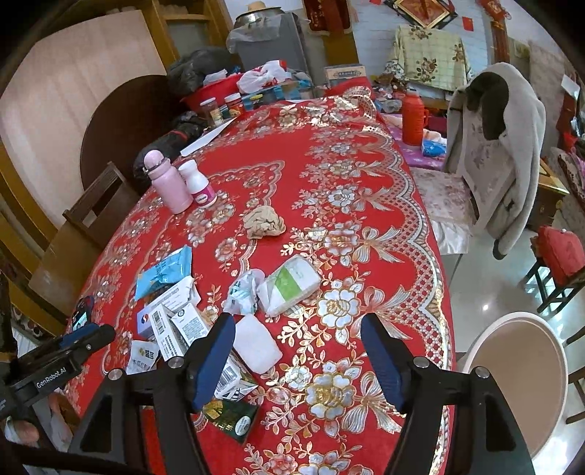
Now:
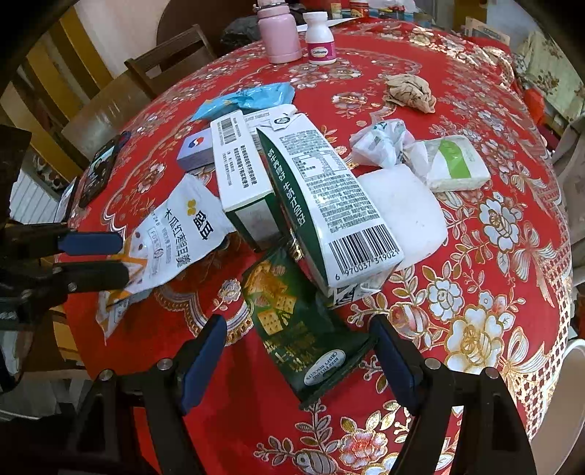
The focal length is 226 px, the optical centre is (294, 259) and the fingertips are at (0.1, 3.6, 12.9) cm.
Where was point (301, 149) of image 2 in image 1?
[192, 335]
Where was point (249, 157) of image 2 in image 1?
[173, 343]
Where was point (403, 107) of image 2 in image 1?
[261, 239]
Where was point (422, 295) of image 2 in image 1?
[282, 380]
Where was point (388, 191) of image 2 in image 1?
[244, 334]
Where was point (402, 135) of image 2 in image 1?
[252, 282]
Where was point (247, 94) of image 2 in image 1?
[161, 271]
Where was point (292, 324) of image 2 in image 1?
[224, 411]
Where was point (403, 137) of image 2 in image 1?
[254, 283]
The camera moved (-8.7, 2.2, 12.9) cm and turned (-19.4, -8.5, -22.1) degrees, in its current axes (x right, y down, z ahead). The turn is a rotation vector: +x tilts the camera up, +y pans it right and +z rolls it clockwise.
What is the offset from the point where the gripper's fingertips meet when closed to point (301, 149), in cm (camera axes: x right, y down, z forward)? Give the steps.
In image 1: (192, 335)
Lens distortion: too large to triangulate
Depth ≈ 10.9 cm
Right of the camera ≈ 0.4 cm
Down from the camera ≈ -5.8 cm
Offset = (right, down, depth) - fingertips = (0.4, -5.8, 10.9) - (0.1, 3.6, 12.9) = (0.3, -9.4, -2.0) cm
Is that point where the fingertips would close? no
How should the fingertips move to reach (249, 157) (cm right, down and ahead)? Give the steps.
In image 1: (173, 343)
Lens distortion: too large to triangulate
Depth ≈ 11.5 cm
Right of the camera ≈ -2.5 cm
Down from the camera ≈ -5.7 cm
Offset = (right, down, depth) - fingertips = (-2.5, -5.7, 11.5) - (0.1, 3.6, 12.9) = (-2.6, -9.3, -1.4) cm
Is that point where the fingertips would close? no
